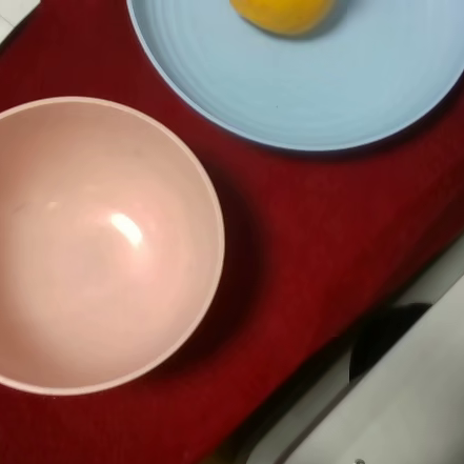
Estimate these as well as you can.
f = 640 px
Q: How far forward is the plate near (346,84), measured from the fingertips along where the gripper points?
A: 31.6 centimeters.
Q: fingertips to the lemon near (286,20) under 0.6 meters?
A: Yes.
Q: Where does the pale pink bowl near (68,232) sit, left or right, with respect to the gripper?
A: Left.
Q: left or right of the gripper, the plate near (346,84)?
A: Right.
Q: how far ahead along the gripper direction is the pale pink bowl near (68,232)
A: 24.7 centimeters.
